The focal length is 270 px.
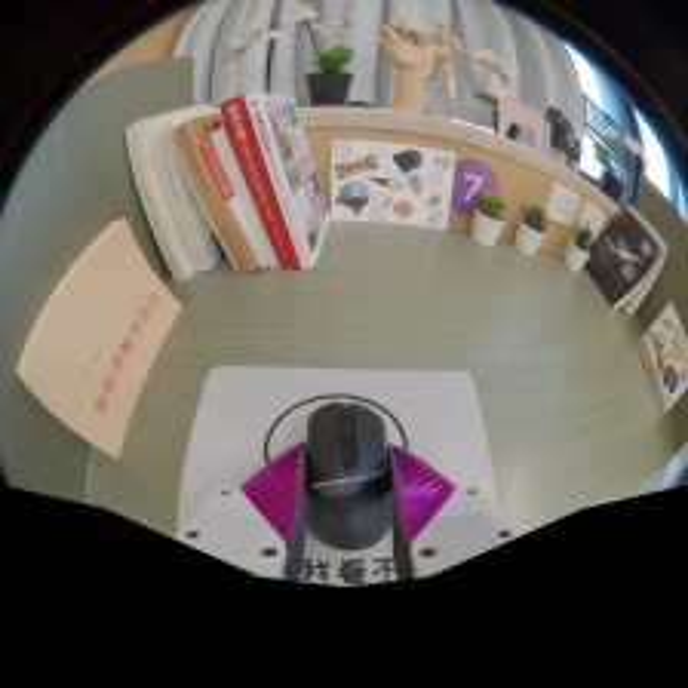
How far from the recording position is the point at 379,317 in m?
0.287

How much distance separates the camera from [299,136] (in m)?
0.292

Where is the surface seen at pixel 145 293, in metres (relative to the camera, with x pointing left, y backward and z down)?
(0.225, -0.239, -0.057)

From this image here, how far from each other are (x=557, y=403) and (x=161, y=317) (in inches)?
18.13

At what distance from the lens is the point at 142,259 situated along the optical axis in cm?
23.0

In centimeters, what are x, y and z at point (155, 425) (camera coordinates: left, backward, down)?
(18.1, -19.9, 7.8)

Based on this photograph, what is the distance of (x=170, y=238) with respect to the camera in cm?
28.1

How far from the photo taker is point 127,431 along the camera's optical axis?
0.625 ft

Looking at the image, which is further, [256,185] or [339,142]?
[339,142]

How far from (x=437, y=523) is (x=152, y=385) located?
0.920 ft

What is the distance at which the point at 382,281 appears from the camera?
1.071 feet

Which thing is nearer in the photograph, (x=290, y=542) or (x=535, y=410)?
(x=290, y=542)

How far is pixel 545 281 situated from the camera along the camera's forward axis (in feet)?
1.164

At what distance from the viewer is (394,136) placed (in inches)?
12.79

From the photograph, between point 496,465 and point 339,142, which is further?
point 339,142

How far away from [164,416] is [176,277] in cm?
21.7

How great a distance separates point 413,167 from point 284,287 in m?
0.288

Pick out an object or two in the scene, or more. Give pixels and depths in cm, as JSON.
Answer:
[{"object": "white rectangular mat", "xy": [262, 422], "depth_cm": 21.0}]
